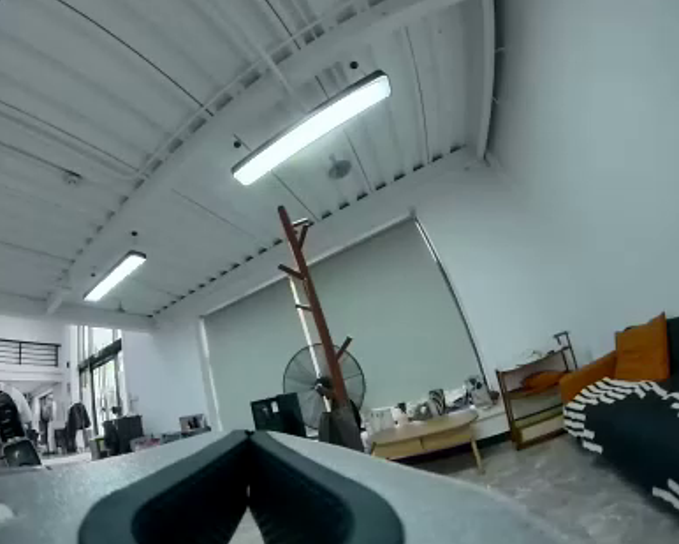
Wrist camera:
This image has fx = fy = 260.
Q1. The surface at 407,185 vs the stand located at 312,298: how much deeper into the scene is the first? Answer in feet.
A1. 7.7

Q2. Straight-line distance, the surface at 407,185 to the stand located at 312,298? Answer in feet.
A2. 9.0

Q3. how far apart the surface at 372,395 and the surface at 248,203
Answer in feet.
A3. 8.2

Q4. the depth at the surface at 372,296? Answer in feet.
A4. 10.7

Q5. How far is the surface at 248,203 from where the picture was taken? Answer in feet.
A5. 8.5

